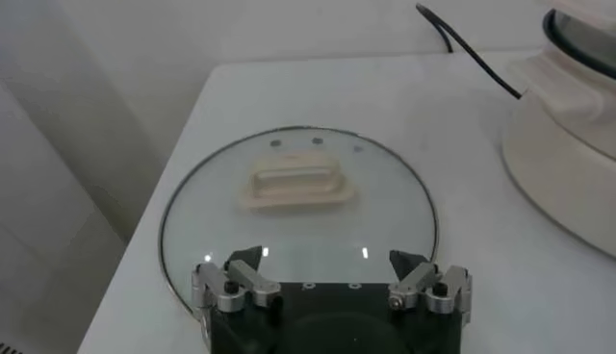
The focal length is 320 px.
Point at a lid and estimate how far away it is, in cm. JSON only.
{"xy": [328, 239], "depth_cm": 30.7}
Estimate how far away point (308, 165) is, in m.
0.30
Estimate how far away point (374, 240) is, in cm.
30.3
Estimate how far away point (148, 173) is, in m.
0.78
